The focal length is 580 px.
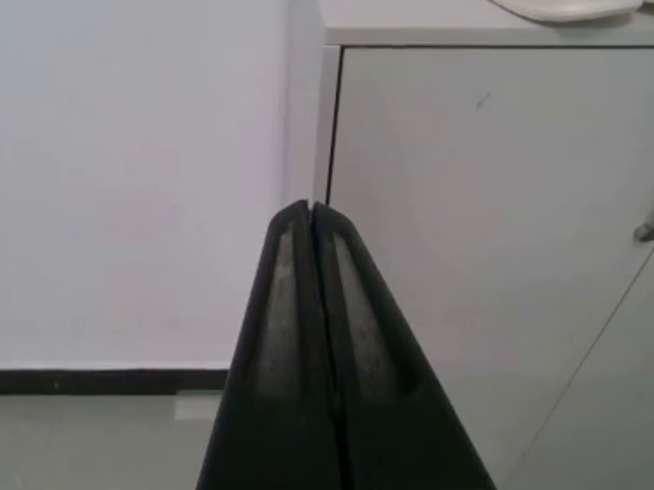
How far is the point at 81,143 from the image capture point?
0.53m

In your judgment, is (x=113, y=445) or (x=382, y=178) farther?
(x=113, y=445)

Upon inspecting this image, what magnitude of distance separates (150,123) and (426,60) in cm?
33.6

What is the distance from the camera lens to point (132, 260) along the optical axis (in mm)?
627

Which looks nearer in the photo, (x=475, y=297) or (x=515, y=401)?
(x=475, y=297)

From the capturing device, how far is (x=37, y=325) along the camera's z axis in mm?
681

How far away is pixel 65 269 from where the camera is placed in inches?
24.62

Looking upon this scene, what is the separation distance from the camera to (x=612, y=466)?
1.876 feet

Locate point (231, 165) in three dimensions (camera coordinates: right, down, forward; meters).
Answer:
(-0.097, -0.079, 0.559)

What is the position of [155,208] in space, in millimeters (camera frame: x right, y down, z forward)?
(-182, -39, 583)

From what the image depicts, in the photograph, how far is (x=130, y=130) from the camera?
0.52 metres

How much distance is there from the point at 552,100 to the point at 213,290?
473mm

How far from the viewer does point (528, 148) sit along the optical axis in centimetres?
30.3

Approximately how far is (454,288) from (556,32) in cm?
16.2

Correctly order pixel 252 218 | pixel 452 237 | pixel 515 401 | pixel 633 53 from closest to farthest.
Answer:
pixel 633 53
pixel 452 237
pixel 515 401
pixel 252 218

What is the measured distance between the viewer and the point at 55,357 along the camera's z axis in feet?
2.38

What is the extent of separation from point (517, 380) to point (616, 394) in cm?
9.3

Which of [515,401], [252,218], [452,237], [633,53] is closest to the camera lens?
[633,53]

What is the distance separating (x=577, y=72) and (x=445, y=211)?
92 mm

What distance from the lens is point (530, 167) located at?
31.2 centimetres

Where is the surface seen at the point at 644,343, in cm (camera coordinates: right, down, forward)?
(22.6, 7.1, 43.5)

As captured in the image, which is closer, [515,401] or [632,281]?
[632,281]

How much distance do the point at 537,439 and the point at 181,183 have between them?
16.09 inches
